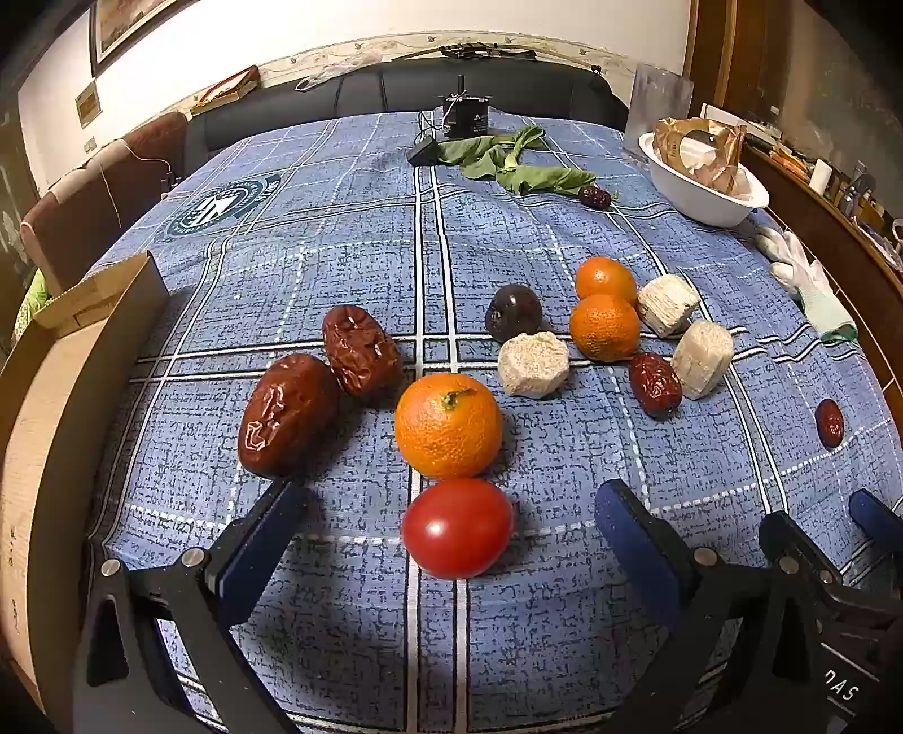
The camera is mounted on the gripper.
Question: From this view, does the dark plum appear narrower than 1.1 cm? Write 1 for yes and 0 for no.
Answer: 0

Question: If a person carried the red tomato at (459, 528) to the dark plum, would they be moving it farther from the camera or closer to the camera?
Answer: Farther

Question: In this photo, would you say the dark plum is down or up from the red tomato at (459, 528)?
Answer: Up

